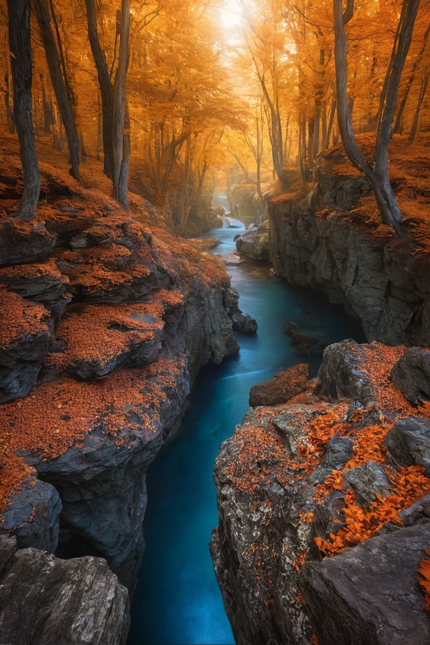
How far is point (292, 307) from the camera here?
64.4ft

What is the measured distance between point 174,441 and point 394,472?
26.5ft

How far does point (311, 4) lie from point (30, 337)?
57.5 ft

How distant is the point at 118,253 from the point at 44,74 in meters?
14.5

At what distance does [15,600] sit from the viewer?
3.19 m

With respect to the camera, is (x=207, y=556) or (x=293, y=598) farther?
(x=207, y=556)

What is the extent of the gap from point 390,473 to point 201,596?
6029 mm

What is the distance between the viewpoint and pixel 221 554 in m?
5.33

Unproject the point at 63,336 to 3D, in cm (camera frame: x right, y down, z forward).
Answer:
(-336, 32, 650)

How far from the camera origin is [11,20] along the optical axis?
5.87 metres

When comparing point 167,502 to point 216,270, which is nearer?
point 167,502

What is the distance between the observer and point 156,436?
6266 mm

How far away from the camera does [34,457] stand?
4824mm

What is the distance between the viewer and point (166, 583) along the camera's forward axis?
707 cm

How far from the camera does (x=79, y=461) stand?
5129mm

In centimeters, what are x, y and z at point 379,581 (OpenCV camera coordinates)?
(140, 221, 249)

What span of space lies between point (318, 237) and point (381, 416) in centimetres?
1531

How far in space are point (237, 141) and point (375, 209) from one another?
1761 cm

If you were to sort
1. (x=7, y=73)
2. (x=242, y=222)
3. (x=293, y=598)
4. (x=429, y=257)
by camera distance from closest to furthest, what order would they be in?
(x=293, y=598) → (x=429, y=257) → (x=7, y=73) → (x=242, y=222)

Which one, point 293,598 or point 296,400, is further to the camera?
point 296,400

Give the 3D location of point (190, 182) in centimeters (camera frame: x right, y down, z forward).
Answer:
(-227, -1272, 2659)

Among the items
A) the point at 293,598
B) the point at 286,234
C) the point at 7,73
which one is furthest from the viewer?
the point at 286,234

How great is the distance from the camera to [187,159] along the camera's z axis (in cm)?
1848
